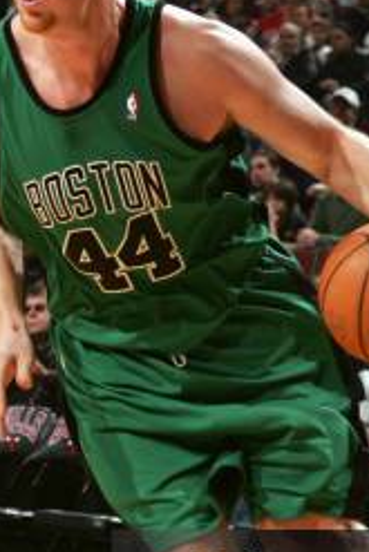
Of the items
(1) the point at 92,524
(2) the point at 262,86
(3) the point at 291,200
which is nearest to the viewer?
(2) the point at 262,86

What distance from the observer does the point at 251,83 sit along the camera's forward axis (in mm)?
4151

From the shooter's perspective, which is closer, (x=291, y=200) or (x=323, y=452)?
(x=323, y=452)

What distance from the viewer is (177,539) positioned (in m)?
4.25

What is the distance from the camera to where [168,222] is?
422cm

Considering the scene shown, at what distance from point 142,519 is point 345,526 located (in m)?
0.47

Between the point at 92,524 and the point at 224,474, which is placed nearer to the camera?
the point at 224,474

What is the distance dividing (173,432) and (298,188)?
8.58 metres

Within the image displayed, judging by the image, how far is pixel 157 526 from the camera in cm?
429

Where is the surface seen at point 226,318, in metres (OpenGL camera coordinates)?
(0.09, -0.09, -4.35)

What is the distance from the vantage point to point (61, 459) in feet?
28.6

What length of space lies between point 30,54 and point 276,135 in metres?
0.55

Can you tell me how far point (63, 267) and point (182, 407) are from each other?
369mm

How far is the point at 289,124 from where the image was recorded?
13.6 feet

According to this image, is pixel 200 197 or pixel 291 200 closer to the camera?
pixel 200 197

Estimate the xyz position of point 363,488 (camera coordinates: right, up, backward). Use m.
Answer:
(0.37, -0.44, -4.44)

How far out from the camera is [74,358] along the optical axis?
4.45 meters

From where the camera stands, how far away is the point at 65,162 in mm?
4236

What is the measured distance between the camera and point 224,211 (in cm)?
427

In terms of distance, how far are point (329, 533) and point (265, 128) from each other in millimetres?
988

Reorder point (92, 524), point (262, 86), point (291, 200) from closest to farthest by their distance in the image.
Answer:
point (262, 86), point (92, 524), point (291, 200)

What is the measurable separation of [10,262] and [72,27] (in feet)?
1.86

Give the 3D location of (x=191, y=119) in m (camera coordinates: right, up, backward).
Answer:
(0.01, 0.30, -4.21)
